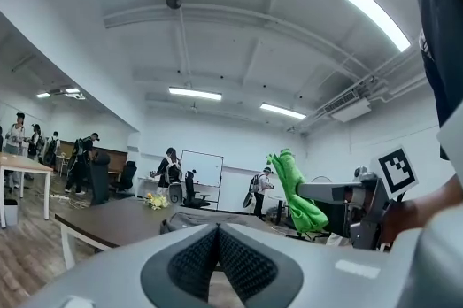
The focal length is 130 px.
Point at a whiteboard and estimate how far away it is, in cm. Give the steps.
Location: (207, 165)
Opposite edges: (198, 183), (203, 154)
Size in the image = sqrt((203 - 198)^2 + (183 - 154)^2) = 29 px
Actual size ≈ 83.5 cm
Depth = focal length * actual size / size in the image = 130 * 83.5 / 29 = 374.3 cm
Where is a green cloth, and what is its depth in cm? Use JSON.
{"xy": [307, 216], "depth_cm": 16.6}
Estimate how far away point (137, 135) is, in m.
3.667
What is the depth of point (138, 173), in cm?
367.5
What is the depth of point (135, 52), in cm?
213.6
